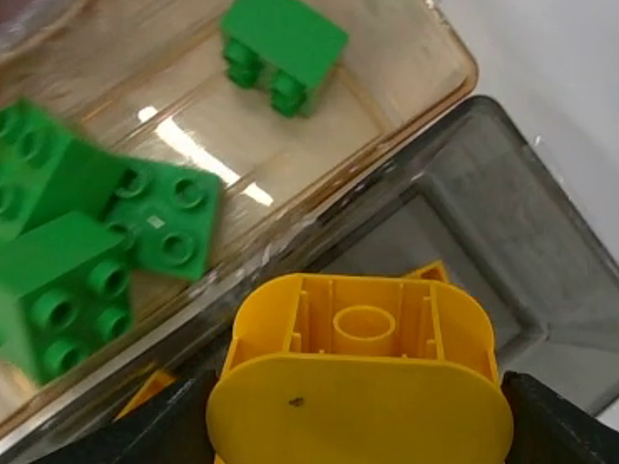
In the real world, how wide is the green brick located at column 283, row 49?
3.2 cm.
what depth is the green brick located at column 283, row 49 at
18.0 cm.
